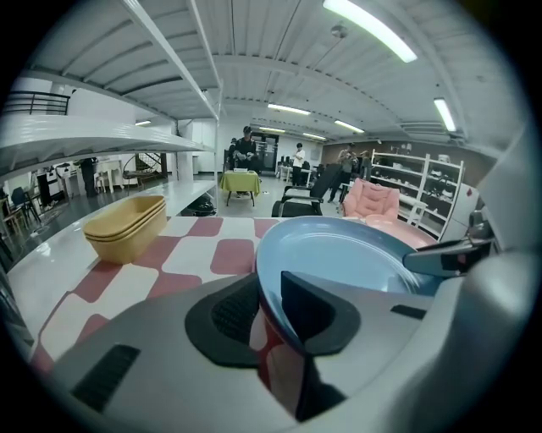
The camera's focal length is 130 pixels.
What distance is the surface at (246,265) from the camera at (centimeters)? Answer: That's 17.4cm.
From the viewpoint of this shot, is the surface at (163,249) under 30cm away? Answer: yes
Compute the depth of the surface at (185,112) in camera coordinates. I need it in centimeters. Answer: The camera is 99.9cm from the surface at (185,112).
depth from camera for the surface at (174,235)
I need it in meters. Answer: Looks like 0.212m.
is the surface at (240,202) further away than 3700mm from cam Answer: no
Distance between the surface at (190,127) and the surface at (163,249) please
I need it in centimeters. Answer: They're about 194.2cm apart.
